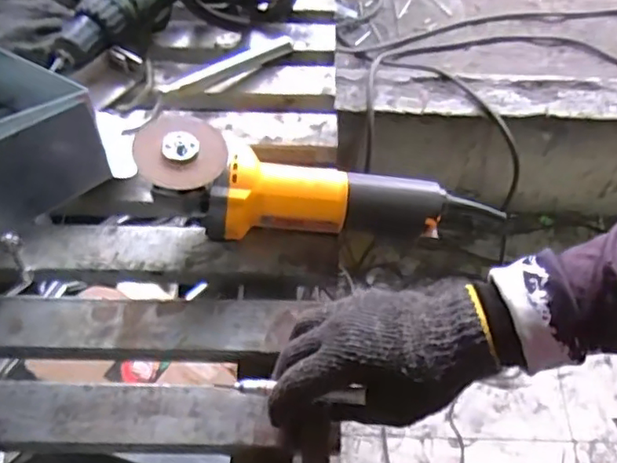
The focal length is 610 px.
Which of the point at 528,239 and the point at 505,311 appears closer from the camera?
the point at 505,311

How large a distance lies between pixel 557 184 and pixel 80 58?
3.992 ft

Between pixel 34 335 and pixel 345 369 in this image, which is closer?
pixel 345 369

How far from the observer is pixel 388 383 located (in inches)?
15.97

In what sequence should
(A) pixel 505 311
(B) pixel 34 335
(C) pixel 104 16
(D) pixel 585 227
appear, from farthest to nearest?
(D) pixel 585 227
(C) pixel 104 16
(B) pixel 34 335
(A) pixel 505 311

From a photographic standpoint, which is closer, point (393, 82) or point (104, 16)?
point (104, 16)

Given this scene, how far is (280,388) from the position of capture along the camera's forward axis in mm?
416

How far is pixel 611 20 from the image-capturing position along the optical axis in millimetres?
1725

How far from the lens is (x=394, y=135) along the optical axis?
4.538ft

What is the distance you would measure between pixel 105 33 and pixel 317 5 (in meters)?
0.26

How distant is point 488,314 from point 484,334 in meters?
0.01

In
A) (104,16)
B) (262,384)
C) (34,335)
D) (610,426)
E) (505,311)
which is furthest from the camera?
(610,426)

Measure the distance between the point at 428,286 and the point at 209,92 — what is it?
1.00m

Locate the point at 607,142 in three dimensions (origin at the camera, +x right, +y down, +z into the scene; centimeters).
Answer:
(69.3, -20.7, 142.1)

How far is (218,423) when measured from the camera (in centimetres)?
47.6

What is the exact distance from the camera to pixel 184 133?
50.6 centimetres

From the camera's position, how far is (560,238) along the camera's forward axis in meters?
1.61

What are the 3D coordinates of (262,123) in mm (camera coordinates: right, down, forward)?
(-49, -114, 650)

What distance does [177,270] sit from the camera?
0.55 meters

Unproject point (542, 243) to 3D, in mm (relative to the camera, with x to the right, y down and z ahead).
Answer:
(618, 32, 1617)

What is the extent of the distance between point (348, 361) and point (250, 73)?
15.80 inches

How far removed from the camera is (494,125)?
4.500 ft

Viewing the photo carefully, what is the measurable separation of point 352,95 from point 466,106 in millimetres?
255
